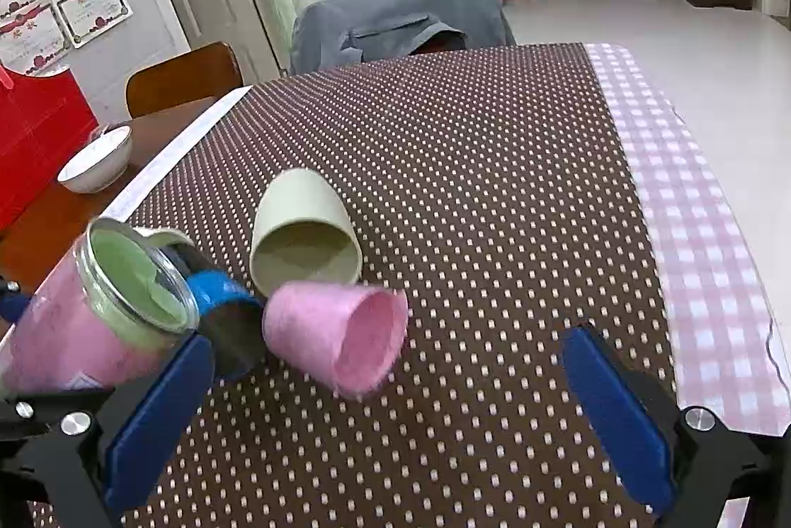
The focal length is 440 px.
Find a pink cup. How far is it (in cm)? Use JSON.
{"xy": [343, 334], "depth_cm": 22.6}
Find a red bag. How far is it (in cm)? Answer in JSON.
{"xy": [32, 122], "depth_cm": 75.2}
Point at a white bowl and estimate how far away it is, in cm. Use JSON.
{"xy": [95, 167], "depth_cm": 60.1}
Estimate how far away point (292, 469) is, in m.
0.216
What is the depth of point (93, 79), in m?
1.111
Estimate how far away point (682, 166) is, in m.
0.324
